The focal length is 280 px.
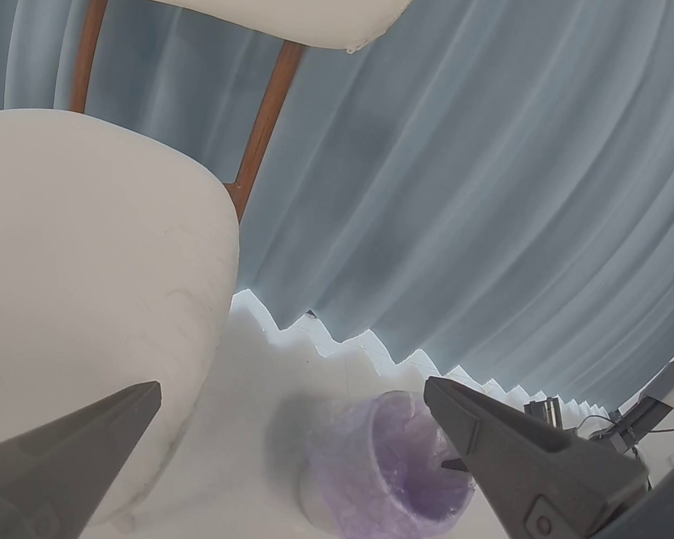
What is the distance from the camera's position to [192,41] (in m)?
0.321

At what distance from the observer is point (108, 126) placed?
252 mm

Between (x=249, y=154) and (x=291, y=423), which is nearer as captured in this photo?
(x=249, y=154)

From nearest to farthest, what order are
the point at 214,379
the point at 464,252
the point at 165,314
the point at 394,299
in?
1. the point at 165,314
2. the point at 214,379
3. the point at 464,252
4. the point at 394,299

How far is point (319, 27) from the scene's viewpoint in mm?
206

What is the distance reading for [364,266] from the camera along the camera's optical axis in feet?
2.230

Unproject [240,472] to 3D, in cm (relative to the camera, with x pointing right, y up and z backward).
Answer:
(-16.2, -38.3, -44.7)

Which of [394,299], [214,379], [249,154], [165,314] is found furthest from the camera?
[394,299]

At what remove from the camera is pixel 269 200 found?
1.814 feet

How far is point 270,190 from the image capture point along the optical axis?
0.528 meters

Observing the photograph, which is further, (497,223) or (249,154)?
(497,223)

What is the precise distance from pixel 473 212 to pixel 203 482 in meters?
0.783

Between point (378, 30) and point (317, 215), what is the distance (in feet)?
1.353

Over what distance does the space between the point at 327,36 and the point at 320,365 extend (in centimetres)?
70.5

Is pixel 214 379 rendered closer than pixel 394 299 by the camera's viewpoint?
Yes

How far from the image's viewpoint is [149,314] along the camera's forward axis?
13.4 centimetres

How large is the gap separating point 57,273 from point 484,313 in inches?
36.45

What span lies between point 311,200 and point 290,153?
0.400 feet

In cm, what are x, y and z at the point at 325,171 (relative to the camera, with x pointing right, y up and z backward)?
(-1.9, 19.5, -55.1)

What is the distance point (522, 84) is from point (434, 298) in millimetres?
523

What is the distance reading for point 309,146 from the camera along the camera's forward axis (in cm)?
51.5

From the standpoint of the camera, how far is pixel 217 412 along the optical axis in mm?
509

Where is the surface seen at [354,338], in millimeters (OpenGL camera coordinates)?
(56, -213, -885)
